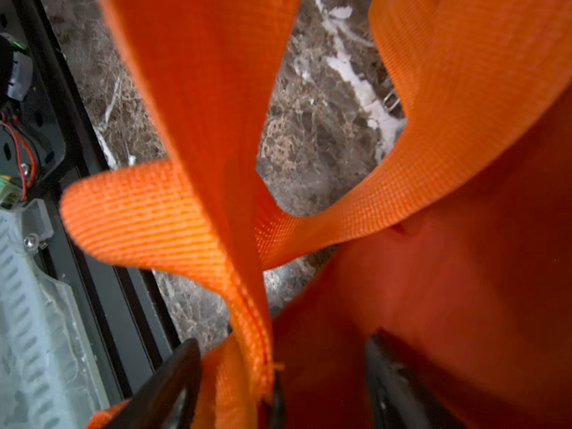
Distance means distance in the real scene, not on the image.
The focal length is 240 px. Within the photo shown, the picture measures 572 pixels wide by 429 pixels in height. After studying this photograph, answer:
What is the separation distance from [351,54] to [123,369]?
22.7 cm

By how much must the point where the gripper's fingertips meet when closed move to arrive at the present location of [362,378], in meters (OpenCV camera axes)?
(0.031, 0.011, 0.001)

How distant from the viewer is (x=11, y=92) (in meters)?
0.18

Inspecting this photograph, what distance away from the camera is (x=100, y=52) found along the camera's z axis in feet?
0.61

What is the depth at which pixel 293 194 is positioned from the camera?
13.5 cm

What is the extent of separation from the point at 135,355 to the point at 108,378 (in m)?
0.02

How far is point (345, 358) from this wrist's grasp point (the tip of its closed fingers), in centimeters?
2.6

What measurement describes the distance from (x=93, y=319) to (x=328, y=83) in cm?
21.0

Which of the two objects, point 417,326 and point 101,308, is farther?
point 101,308

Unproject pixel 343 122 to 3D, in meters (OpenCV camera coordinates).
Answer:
(0.031, -0.047, 0.131)

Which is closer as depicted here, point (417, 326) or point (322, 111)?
point (417, 326)

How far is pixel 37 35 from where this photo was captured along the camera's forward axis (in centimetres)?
20.8

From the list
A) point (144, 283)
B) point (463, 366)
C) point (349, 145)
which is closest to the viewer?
point (463, 366)

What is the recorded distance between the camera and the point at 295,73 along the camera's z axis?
5.54 inches

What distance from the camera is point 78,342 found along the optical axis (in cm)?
16.1

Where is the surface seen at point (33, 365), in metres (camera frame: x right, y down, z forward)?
(-0.181, 0.101, 0.169)

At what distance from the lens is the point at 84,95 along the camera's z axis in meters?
0.19

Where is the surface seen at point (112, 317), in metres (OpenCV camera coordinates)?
(-0.116, 0.065, 0.159)

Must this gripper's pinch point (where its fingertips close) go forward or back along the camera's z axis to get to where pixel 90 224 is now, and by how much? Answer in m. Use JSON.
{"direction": "back", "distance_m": 0.041}

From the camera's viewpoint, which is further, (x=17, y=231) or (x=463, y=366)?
(x=17, y=231)

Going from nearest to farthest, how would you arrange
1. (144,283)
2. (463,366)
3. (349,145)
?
1. (463,366)
2. (349,145)
3. (144,283)

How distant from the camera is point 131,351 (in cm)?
15.3

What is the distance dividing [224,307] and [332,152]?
103 millimetres

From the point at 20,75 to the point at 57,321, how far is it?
17.7cm

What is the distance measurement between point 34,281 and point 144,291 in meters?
0.10

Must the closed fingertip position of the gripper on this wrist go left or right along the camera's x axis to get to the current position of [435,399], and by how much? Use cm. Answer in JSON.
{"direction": "right", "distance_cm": 4.2}

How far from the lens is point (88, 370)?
157mm
